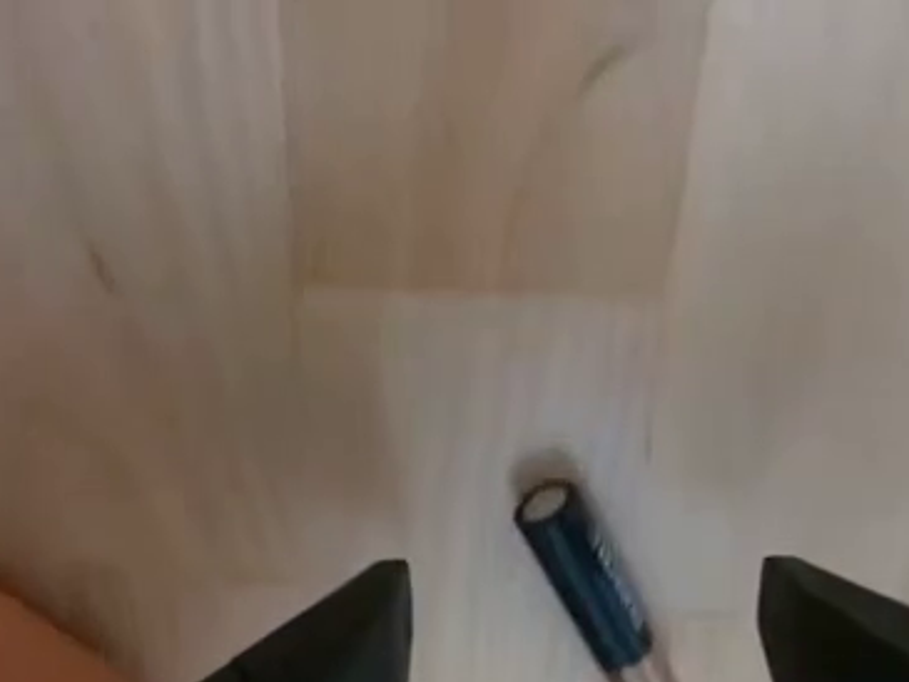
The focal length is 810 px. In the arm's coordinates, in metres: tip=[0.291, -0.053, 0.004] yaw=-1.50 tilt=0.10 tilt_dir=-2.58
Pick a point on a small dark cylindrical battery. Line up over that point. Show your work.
Small dark cylindrical battery: pixel (593, 598)
Going straight down, the gripper lands at: (581, 578)
Error right in the picture ~ 0.002 m
Error up in the picture ~ -0.003 m
Picture right, in the arm's axes = (cos(yaw), sin(yaw)) = (cos(-1.50), sin(-1.50)) = (0.071, -0.997)
Picture up, in the arm's axes = (-sin(yaw), cos(yaw)) = (0.997, 0.071)
Move = error right * picture right + error up * picture up = 0.002 * (0.071, -0.997) + (-0.003) * (0.997, 0.071) = (-0.003, -0.002) m
New position = tip + move = (0.291, -0.053) + (-0.003, -0.002) = (0.288, -0.055) m
Distance to move = sqrt((-0.003)**2 + (-0.002)**2) = 0.004 m
Lined up to begin with (within 0.02 m)? 0.004 < 0.02, so yes
